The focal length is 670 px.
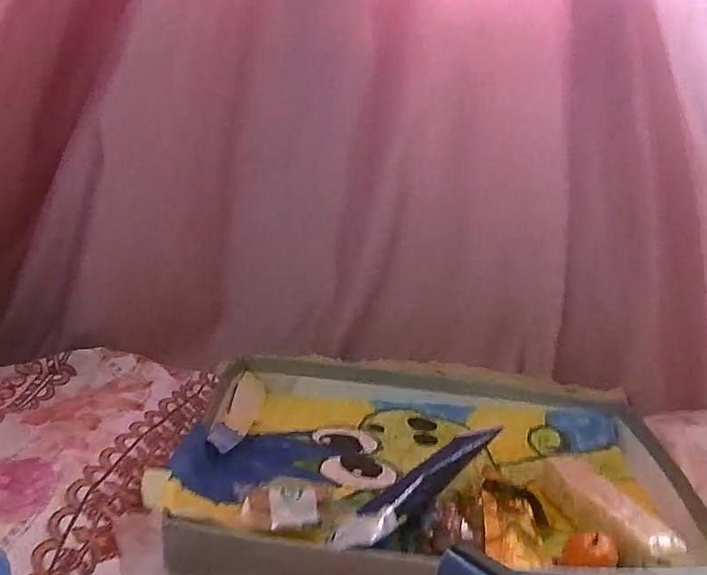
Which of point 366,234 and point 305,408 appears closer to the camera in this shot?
point 305,408

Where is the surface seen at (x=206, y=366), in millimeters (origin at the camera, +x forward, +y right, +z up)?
(756, -171, -91)

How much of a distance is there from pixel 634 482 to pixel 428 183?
36.9 centimetres

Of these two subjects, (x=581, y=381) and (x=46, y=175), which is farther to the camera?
(x=581, y=381)

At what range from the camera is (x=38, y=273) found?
2.166 ft

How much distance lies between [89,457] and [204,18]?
1.452ft

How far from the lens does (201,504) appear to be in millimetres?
357

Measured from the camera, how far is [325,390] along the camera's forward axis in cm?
57.4

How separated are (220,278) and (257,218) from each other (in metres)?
0.081

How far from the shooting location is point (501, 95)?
2.231 feet

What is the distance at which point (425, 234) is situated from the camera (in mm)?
725

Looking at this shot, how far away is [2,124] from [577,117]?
0.605 meters

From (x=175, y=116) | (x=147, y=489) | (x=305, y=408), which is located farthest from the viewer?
(x=175, y=116)

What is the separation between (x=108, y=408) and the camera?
0.484 meters

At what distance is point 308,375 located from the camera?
22.71 inches

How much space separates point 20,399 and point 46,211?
8.25 inches

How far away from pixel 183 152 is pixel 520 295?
1.290 ft

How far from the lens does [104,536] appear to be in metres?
0.346

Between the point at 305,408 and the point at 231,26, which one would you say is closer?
the point at 305,408

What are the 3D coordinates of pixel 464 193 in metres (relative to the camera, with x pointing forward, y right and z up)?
(0.710, 0.121, 0.102)

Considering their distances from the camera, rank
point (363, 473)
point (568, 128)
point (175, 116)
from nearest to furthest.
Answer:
point (363, 473)
point (175, 116)
point (568, 128)

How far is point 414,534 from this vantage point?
0.372 metres

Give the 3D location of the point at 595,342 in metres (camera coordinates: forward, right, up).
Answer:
(0.760, 0.291, -0.057)
